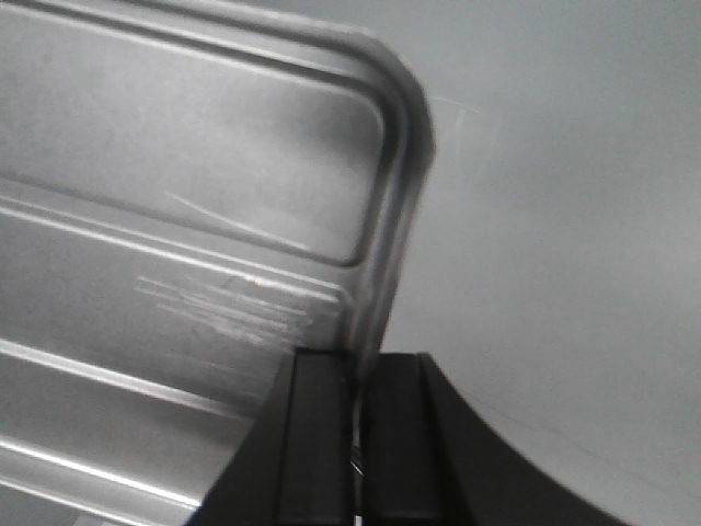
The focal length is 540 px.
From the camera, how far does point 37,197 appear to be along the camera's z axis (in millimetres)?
119

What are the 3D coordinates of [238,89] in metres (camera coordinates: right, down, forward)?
(-0.022, -0.030, 0.105)

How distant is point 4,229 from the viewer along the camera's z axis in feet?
0.407

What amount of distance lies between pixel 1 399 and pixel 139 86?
91 millimetres

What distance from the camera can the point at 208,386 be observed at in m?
0.131

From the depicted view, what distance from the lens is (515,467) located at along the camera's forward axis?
0.241ft

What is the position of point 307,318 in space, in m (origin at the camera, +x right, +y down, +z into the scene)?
(-0.009, 0.016, 0.117)

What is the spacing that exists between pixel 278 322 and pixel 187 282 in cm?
2.3

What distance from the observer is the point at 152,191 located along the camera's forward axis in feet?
0.375

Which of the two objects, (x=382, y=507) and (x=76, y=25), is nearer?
(x=382, y=507)

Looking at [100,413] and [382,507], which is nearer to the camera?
[382,507]

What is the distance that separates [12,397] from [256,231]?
8.2 cm

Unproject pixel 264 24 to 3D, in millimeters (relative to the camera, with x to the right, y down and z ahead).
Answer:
(-15, -40, 97)

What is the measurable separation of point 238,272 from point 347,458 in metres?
0.050

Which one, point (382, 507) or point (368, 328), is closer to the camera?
point (382, 507)

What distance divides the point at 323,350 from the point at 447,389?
31 millimetres

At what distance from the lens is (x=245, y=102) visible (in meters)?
0.106

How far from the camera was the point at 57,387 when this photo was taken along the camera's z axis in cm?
13.7

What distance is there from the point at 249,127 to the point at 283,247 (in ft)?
0.083

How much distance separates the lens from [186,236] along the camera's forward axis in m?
0.117

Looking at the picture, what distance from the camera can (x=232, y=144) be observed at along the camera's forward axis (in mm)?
109
